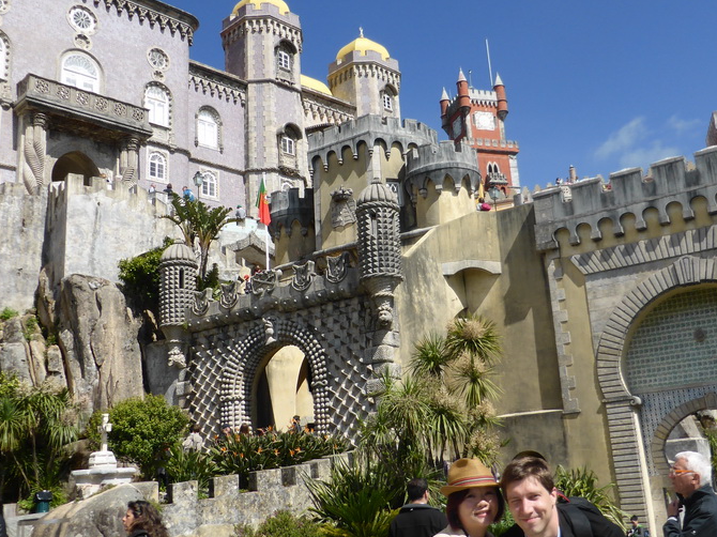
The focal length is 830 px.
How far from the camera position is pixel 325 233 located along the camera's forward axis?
1150 inches

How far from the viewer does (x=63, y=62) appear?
38170 millimetres

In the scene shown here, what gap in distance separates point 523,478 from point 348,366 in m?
17.8

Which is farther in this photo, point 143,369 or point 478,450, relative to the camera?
point 143,369

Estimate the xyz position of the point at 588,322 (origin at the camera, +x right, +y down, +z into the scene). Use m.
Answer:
(5.72, 1.35, 20.32)

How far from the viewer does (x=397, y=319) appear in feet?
68.7

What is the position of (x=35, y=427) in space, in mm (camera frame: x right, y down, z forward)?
(-8250, 4072, 21989)

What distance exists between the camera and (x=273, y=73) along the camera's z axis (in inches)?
1823

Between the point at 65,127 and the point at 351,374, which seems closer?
the point at 351,374

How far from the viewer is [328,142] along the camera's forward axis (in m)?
29.4

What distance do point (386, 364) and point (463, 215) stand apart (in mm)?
6194

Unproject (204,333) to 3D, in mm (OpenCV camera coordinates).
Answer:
(-4489, 1897, 24768)

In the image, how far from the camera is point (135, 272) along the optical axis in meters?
27.5

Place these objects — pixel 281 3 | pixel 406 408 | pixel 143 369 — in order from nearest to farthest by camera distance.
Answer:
pixel 406 408
pixel 143 369
pixel 281 3

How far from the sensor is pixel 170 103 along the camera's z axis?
137 feet

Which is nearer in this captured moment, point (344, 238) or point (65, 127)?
point (344, 238)

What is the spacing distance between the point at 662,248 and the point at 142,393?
15.8 metres

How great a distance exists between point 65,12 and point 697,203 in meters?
30.6

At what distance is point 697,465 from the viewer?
5052 millimetres

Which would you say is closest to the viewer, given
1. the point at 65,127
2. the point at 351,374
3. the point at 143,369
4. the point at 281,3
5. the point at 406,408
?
the point at 406,408

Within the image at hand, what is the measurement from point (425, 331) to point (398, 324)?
817 mm

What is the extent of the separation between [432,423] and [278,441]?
3.84m

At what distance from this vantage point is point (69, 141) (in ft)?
120
